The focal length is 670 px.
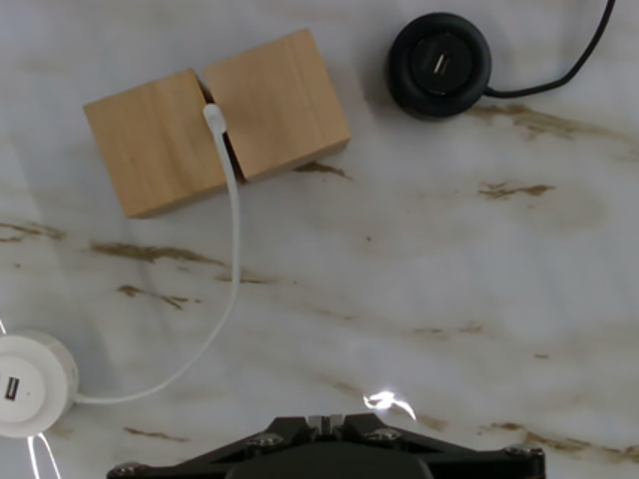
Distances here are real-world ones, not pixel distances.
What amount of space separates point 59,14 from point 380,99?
0.643 ft

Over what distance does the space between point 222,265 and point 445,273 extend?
0.136m

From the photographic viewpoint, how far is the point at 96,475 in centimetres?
41.0

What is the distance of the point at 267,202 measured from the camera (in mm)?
410

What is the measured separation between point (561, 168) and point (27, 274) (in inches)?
12.92

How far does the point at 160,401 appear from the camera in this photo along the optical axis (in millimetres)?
410

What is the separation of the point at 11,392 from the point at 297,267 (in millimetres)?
177

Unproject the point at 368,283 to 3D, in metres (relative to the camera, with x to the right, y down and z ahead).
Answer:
(0.030, 0.027, 0.412)

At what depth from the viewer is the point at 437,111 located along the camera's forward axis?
39.0 cm

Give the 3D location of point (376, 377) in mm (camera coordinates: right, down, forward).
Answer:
(35, 85, 413)

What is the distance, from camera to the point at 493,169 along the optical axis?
412mm

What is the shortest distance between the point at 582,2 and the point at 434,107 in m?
0.117

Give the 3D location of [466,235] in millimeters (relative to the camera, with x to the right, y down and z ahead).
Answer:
(90, -2, 413)

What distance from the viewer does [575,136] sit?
1.352ft

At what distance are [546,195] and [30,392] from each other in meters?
0.325

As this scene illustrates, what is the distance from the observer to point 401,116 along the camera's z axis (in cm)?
41.0

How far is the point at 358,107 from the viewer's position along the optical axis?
409 millimetres

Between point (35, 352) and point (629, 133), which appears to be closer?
point (35, 352)

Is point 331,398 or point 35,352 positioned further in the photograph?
point 331,398

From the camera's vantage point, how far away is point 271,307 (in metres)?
0.411
